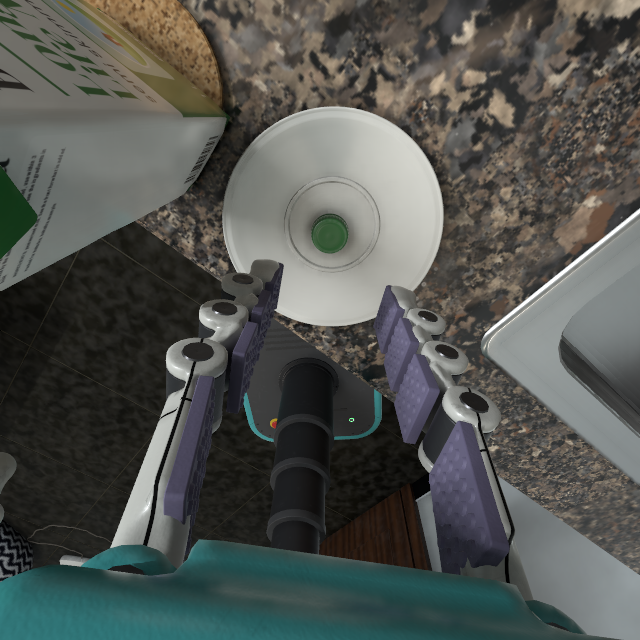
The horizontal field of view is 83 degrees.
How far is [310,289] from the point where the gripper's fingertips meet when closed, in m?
0.132

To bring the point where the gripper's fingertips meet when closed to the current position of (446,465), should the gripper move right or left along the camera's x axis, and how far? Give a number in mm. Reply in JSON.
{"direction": "right", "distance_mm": 27}

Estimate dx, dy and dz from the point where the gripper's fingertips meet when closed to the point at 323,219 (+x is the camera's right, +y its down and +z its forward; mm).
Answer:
(-2, -67, 99)

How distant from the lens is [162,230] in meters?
0.271

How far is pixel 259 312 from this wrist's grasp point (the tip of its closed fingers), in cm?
4.0

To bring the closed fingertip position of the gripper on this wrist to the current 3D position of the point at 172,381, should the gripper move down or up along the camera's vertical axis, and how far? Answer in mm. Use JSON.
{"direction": "down", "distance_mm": 17}

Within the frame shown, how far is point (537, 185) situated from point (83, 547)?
9.232 feet

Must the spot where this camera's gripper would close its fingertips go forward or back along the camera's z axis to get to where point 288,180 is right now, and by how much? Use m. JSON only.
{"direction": "forward", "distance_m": 0.093}

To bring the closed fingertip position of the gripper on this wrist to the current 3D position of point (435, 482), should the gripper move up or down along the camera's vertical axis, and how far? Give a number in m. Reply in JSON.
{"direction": "down", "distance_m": 0.045}

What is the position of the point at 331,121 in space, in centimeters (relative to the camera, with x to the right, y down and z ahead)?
(0.7, -11.9, 21.8)

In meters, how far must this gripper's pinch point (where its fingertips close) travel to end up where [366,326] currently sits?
0.162

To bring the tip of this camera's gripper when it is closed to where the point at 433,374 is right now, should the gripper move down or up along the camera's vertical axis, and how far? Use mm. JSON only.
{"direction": "down", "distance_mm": 18}

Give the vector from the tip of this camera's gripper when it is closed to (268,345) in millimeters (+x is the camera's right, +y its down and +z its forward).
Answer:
(-163, 81, 972)

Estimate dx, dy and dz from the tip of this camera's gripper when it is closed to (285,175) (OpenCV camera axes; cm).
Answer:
(-2.7, -9.4, 9.1)

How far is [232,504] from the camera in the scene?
1.896 metres

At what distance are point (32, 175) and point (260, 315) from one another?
6.7cm

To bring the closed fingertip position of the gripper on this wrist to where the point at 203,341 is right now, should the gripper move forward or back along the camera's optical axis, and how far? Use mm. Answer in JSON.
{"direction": "back", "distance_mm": 54}

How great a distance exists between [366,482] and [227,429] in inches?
28.73

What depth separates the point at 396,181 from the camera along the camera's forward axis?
0.238 m

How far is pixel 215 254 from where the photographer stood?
0.917 ft
